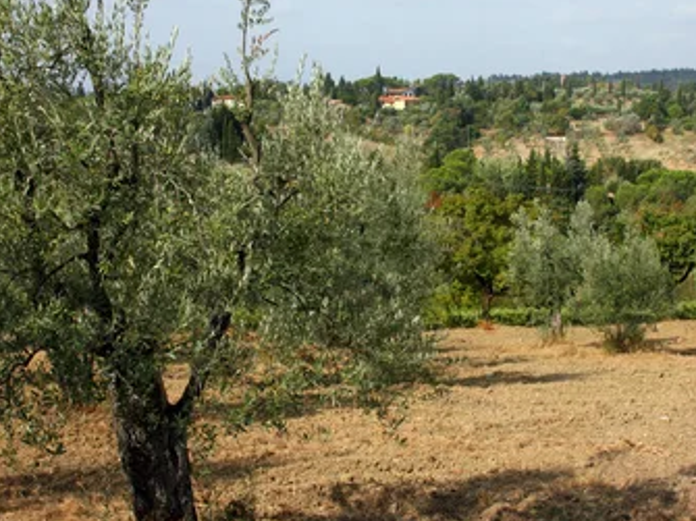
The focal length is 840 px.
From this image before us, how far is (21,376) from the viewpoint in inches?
335

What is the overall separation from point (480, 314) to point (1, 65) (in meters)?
46.9

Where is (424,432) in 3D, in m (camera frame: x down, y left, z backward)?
(3.63, -1.64, -17.91)

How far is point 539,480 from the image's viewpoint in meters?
13.5

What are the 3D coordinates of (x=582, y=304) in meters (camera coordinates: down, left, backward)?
(1.80, -9.69, -34.32)

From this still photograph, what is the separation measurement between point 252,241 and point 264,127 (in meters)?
2.04

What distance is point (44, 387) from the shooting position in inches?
341

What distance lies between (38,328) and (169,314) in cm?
115

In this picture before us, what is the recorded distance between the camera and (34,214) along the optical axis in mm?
8135

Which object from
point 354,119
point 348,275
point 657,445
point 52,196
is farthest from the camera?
point 657,445

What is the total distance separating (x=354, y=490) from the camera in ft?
42.8

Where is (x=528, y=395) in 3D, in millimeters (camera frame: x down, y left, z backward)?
(3776, -5070, -23510)

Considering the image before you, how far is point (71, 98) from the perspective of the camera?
350 inches

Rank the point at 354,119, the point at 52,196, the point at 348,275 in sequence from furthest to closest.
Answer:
1. the point at 354,119
2. the point at 348,275
3. the point at 52,196

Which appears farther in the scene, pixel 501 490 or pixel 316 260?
pixel 501 490

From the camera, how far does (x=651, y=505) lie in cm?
1175

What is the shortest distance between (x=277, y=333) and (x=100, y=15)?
3.80m

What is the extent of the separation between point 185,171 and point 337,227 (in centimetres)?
170

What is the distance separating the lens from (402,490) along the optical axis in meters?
13.0

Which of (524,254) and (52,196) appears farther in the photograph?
(524,254)

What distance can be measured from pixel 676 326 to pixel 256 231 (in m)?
43.8

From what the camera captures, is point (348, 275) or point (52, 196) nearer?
point (52, 196)

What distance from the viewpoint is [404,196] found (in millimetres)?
25228
